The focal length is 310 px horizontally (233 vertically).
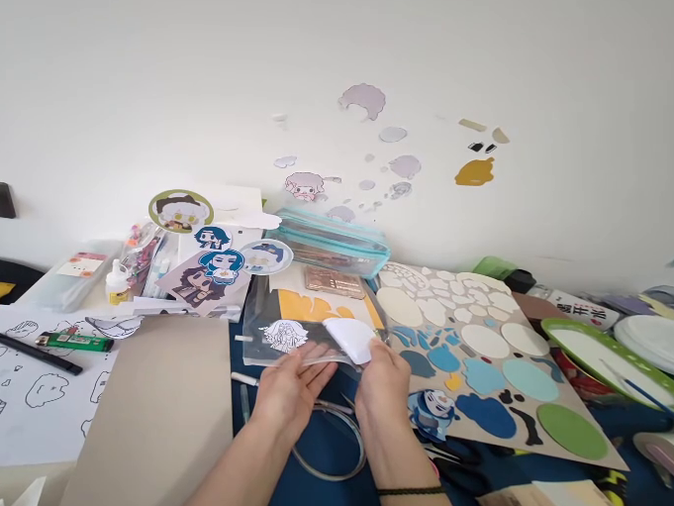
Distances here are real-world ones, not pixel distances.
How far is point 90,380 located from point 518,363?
581mm

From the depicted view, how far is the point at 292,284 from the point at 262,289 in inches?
1.84

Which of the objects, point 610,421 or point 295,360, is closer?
point 295,360

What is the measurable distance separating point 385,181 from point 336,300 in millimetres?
283

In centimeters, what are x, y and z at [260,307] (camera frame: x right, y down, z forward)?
(-10.8, 10.2, 43.0)

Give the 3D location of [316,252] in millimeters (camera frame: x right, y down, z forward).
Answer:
(-37, -1, 529)

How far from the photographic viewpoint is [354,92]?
0.437 meters

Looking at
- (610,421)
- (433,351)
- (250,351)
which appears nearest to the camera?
(250,351)

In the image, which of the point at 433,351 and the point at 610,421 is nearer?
the point at 433,351

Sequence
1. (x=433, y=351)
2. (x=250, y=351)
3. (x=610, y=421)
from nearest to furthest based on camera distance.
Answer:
1. (x=250, y=351)
2. (x=433, y=351)
3. (x=610, y=421)

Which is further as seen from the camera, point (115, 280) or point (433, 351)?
point (433, 351)

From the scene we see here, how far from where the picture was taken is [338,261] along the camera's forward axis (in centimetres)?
53.8

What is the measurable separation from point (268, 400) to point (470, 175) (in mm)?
556

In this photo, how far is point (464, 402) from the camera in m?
0.453

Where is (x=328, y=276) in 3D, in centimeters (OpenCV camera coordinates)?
(-1.6, 5.0, 51.8)

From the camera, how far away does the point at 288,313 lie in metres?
0.423

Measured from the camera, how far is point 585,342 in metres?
0.615

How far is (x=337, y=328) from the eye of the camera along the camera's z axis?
416 millimetres

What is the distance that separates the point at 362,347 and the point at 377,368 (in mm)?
57

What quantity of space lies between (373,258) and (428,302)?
0.476 ft

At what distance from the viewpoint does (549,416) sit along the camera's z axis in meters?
0.477

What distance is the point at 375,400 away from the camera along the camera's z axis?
12.88 inches

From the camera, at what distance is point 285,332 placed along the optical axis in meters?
0.394
